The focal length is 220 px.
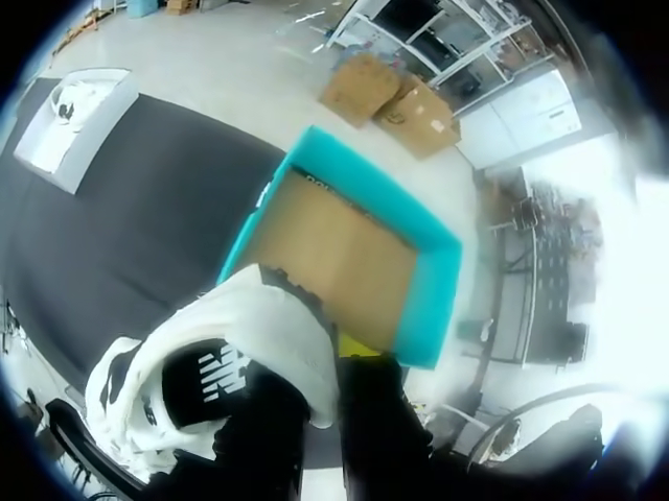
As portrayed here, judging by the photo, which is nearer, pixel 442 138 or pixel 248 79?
pixel 248 79

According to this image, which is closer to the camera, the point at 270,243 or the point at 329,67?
the point at 270,243

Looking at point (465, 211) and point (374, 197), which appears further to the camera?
point (465, 211)

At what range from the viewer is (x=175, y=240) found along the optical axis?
0.328 metres

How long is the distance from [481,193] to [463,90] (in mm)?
1402

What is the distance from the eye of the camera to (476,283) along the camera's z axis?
6.742ft

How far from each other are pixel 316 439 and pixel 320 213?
1.710ft

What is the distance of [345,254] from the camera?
18.51 inches

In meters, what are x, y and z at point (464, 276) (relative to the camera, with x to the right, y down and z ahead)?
(1.418, 0.251, 1.960)

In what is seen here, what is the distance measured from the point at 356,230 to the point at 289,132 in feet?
3.915

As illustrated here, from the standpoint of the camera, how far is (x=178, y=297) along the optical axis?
1.044 ft

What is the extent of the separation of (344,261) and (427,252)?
0.228 m

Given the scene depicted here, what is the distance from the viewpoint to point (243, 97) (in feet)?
4.004

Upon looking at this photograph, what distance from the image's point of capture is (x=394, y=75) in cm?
126.2

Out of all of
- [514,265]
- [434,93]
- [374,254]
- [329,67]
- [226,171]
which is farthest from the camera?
[514,265]

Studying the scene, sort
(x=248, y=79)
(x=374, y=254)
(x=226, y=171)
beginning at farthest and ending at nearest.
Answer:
(x=248, y=79) > (x=374, y=254) > (x=226, y=171)

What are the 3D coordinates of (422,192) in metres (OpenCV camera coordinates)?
(0.858, -0.534, 1.808)

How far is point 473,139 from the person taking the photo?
200.4cm

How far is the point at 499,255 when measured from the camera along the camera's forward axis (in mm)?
2365

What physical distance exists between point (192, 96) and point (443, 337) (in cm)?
187.9

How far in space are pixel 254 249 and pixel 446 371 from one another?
2194mm

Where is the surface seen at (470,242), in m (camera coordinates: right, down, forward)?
(1.598, -0.102, 2.087)

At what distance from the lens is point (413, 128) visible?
154.4 centimetres
